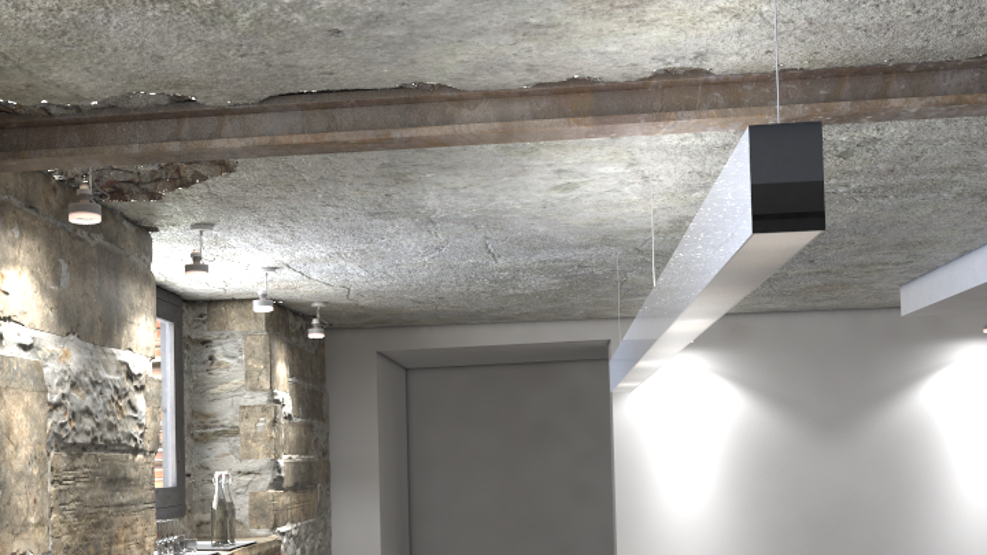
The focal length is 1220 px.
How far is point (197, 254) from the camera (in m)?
3.75
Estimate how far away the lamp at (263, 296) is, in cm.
464.7
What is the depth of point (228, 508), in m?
4.90
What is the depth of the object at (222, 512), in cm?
484.0
